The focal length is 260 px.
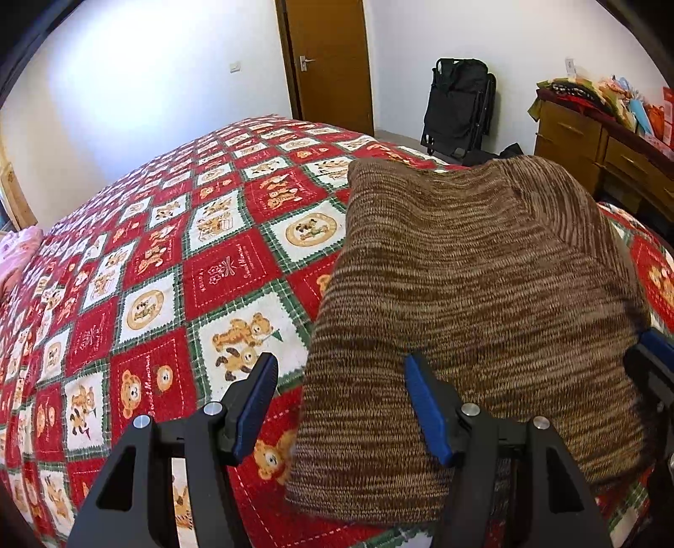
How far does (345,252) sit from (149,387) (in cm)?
17.8

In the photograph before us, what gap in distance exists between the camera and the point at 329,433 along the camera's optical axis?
0.10 meters

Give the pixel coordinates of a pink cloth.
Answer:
(17, 253)

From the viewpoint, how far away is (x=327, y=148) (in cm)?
45.3

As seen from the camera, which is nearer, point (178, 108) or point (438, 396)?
point (438, 396)

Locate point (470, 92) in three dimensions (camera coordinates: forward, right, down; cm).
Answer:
(117.0, 85.9, -130.3)

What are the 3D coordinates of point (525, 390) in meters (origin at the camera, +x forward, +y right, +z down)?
(0.082, 0.077, 0.041)

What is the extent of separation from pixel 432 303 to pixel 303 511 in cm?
11.7

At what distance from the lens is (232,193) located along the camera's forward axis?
0.36 m

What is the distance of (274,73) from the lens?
1608 millimetres

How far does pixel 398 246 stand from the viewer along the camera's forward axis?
0.14m

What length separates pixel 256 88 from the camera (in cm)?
163.0

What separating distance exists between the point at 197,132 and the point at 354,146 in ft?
6.47

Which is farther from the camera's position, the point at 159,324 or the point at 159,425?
the point at 159,324

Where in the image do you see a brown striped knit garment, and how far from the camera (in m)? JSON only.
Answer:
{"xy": [472, 304], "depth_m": 0.114}

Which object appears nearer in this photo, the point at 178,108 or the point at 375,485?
the point at 375,485

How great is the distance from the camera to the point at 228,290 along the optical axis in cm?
21.2

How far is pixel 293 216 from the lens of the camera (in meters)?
0.28

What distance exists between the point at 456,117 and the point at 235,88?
5.752 ft
